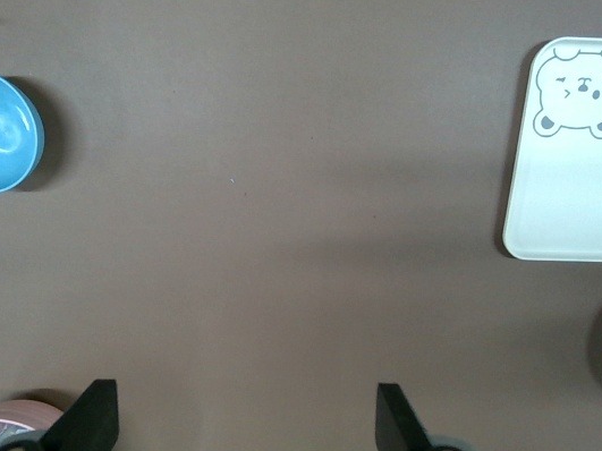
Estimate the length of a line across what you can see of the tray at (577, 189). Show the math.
Real size ≈ 27.3 cm
Opposite edges: (568, 37), (568, 261)
Size in pixels = 261 - 37 = 224 px
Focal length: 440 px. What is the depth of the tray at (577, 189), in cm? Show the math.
Distance from the camera = focal length * real size / size in pixels = 440 * 27.3 / 224 = 53.6 cm
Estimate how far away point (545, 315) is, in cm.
59.5
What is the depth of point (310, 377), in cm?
61.4
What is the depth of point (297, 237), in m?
0.564
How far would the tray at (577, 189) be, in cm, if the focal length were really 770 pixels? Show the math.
Distance from the camera = focal length * real size / size in pixels = 770 * 27.3 / 224 = 93.8 cm
